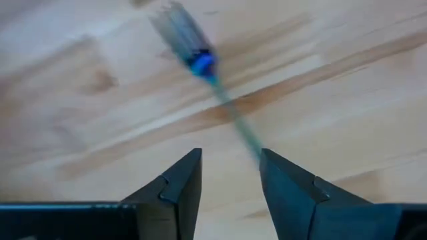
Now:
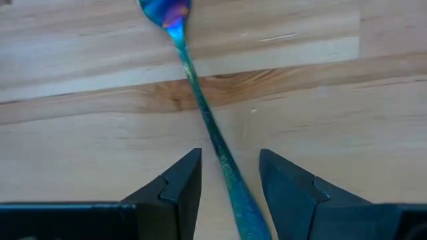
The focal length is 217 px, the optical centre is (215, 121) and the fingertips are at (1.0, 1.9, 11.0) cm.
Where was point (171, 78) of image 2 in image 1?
[216, 104]
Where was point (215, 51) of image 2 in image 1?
[239, 82]
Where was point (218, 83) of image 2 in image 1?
[245, 100]
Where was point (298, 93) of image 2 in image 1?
[294, 93]
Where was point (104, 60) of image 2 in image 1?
[175, 103]
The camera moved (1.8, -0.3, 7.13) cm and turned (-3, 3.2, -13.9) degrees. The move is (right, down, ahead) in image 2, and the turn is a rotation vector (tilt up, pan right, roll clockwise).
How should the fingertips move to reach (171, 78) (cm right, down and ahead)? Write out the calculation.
Same point in image 1: (216, 104)
Lens distortion: small
Corrected for the turn = (216, 104) rotated by (3, -3.2, 13.9) degrees = (209, 92)
Shift in x = 209 - 171 = 38 px
Pixels from centre = 209 - 215 = -6 px
Depth = (focal length × move right - pixels from centre × move ahead) / shift = (217 × 1.8 - (-6) × 7.13) / 38 = (390.6 - (-42.78)) / 38 = 433.38 / 38 = 11.4 cm
Right of the camera = (x - centre x) × depth / focal length = (171 - 215) × 11.4 / 217 = -2.3 cm
Down from the camera = (y - centre y) × depth / focal length = (78 - 121) × 11.4 / 217 = -2.3 cm
Offset = (right, down, depth) - fingertips = (-2.3, -2.3, 11.4) - (1.0, 1.9, 11.0) = (-3.3, -4.2, 0.4) cm
If I closed now, would that point be between the fingertips? no
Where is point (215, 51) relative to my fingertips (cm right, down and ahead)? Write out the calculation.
Same point in image 1: (239, 82)
Lens distortion: small
Corrected for the turn = (239, 82) rotated by (3, -3.2, 13.9) degrees = (237, 76)
Shift in y = 76 - 51 = 25 px
Pixels from centre = 76 - 121 = -45 px
Depth = (focal length × move down - pixels from centre × move ahead) / shift = (217 × (-0.3) - (-45) × 7.13) / 25 = (-65.1 - (-320.85)) / 25 = 255.75 / 25 = 10.2 cm
Right of the camera = (x - centre x) × depth / focal length = (215 - 215) × 10.2 / 217 = 0.0 cm
Down from the camera = (y - centre y) × depth / focal length = (51 - 121) × 10.2 / 217 = -3.3 cm
Offset = (right, down, depth) - fingertips = (0.0, -3.3, 10.2) - (1.0, 1.9, 11.0) = (-1.0, -5.2, -0.8) cm
If I closed now, would that point be between the fingertips? no
